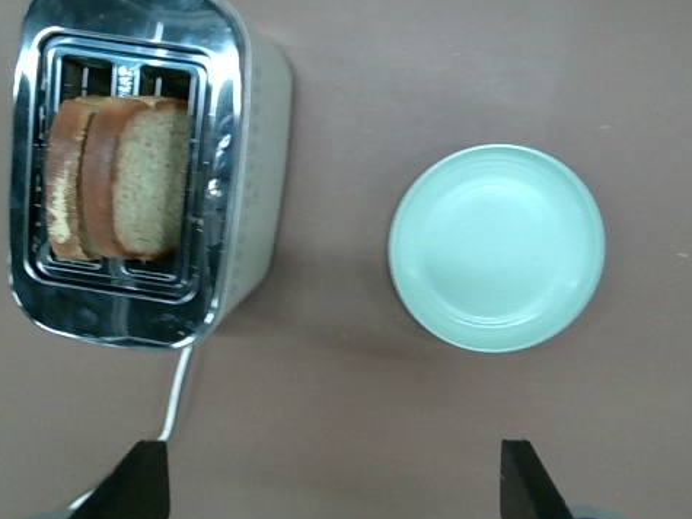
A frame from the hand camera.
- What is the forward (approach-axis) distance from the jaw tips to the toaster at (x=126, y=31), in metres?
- 0.21 m.
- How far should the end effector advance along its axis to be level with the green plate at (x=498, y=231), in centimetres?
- 39 cm.
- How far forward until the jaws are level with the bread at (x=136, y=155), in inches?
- 7 in.
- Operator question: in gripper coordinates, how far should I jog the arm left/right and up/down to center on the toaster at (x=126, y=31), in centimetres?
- Left 15 cm, up 18 cm.
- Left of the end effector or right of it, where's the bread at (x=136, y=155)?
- Left.
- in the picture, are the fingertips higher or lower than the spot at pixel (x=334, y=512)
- Higher.
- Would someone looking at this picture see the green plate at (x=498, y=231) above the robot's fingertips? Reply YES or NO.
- YES.
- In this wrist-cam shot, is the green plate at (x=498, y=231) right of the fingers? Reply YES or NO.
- YES.
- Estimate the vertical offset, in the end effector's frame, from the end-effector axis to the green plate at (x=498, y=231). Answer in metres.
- Up 0.04 m.
